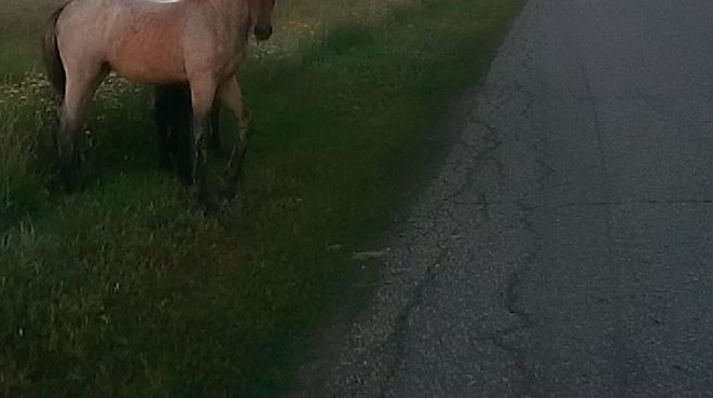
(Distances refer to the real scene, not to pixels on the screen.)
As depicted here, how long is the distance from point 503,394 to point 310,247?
2.72m

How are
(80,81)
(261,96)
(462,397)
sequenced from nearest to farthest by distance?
1. (462,397)
2. (80,81)
3. (261,96)

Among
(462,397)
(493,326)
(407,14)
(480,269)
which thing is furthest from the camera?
(407,14)

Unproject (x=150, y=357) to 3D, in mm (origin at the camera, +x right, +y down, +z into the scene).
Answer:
(-934, 719, 5663)

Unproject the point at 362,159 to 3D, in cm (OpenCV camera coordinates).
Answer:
(5, -36, 1131)

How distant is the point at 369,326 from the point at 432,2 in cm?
3258

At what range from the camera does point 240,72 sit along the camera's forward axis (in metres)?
15.5

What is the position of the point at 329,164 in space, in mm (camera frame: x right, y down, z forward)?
(-235, -298, 10901)

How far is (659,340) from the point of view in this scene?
6.23 meters

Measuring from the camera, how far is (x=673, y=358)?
5960 millimetres

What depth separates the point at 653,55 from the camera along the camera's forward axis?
2216cm

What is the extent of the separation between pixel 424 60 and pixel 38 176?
1181cm

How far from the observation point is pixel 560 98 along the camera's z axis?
16047mm

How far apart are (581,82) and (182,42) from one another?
10032 mm

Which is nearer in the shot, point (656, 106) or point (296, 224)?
point (296, 224)

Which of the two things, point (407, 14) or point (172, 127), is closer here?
point (172, 127)

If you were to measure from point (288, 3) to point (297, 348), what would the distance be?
2958 centimetres

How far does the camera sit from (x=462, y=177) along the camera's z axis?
35.5 feet

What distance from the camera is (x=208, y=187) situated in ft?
30.1

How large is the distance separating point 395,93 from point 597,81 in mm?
3512

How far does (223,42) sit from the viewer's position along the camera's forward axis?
29.0 feet

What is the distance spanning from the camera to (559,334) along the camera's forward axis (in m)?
6.32

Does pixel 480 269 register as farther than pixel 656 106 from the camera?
No
